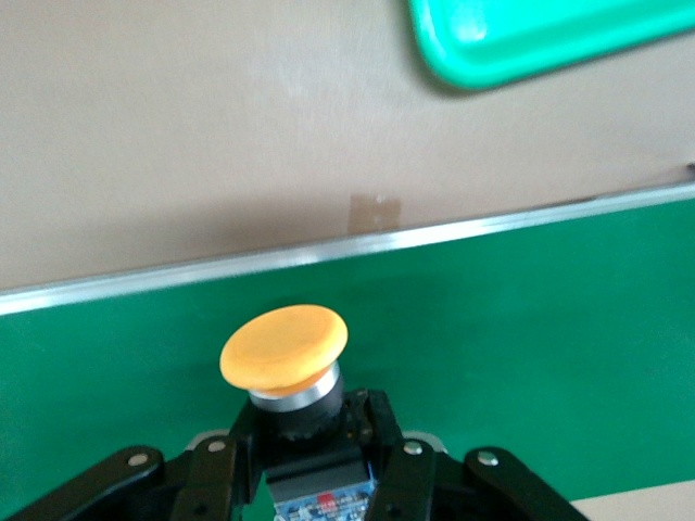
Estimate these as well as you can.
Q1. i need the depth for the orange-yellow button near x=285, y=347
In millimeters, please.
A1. 129 mm

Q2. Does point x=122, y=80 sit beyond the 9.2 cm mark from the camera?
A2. yes

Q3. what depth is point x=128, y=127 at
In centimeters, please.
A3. 22 cm

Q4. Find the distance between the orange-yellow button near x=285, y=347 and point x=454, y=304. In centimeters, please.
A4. 9 cm

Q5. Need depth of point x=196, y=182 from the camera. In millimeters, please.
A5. 230 mm

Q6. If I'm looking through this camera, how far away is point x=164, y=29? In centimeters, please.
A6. 21 cm

